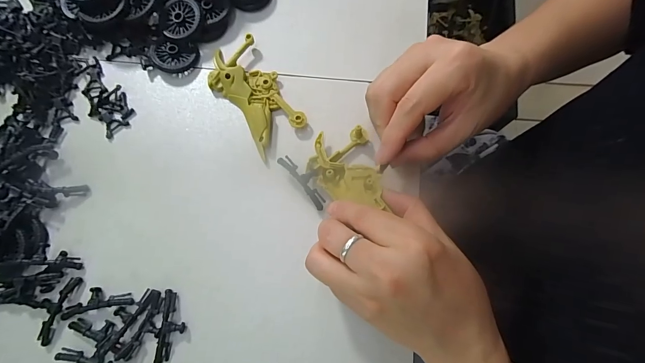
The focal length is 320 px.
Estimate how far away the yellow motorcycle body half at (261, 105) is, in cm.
25.7
